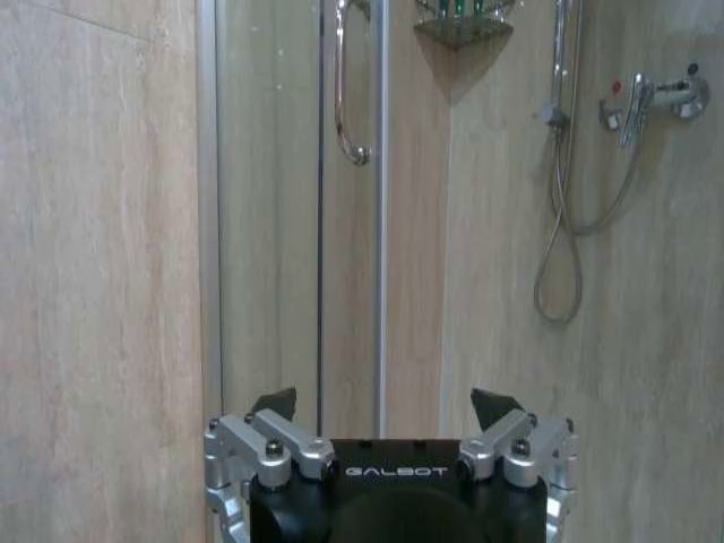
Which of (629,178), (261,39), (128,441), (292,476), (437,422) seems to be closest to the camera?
(292,476)

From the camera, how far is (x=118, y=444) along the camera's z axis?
697 mm

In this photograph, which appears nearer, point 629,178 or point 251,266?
point 251,266

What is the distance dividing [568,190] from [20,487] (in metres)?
1.29

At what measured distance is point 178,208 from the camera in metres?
0.73

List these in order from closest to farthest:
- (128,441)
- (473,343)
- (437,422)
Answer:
(128,441)
(473,343)
(437,422)

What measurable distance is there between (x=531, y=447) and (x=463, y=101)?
1246 millimetres

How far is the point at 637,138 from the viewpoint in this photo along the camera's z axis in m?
0.90

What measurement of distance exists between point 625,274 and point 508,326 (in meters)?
0.33

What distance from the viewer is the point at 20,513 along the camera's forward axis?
0.62m

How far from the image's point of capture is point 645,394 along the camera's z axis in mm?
915

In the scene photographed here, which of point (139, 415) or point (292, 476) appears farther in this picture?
point (139, 415)

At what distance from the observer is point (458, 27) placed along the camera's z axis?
3.837 ft

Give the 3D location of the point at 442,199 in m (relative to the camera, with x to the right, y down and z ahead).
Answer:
(0.267, -0.206, 1.295)

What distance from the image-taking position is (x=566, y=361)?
3.424ft

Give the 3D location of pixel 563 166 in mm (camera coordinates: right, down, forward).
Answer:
(547, -232, 1022)

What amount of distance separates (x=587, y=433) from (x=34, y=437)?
4.042ft

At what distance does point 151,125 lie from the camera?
0.69 metres

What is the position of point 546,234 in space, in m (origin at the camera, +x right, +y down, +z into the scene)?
(0.522, -0.094, 1.068)

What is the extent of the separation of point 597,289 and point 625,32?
0.48 meters

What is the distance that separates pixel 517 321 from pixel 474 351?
0.556 feet

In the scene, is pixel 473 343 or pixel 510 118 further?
pixel 473 343

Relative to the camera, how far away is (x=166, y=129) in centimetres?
70.8
